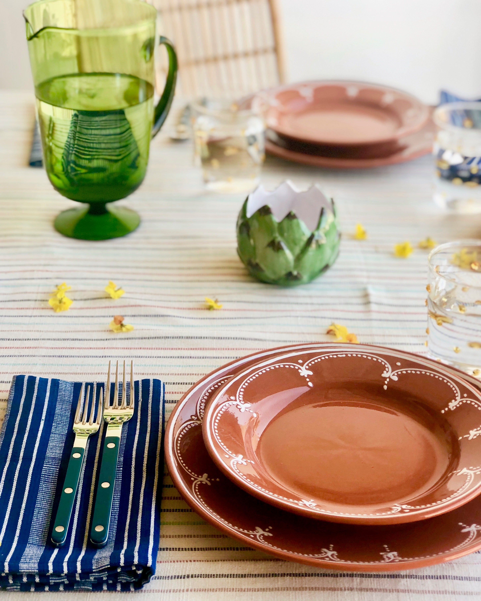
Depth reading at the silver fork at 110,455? 0.802 m
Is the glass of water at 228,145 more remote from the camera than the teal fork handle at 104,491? yes
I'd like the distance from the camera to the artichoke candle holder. 0.994 m
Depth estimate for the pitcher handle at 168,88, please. 1.125 m
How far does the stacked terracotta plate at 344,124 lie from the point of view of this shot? 1.330 m
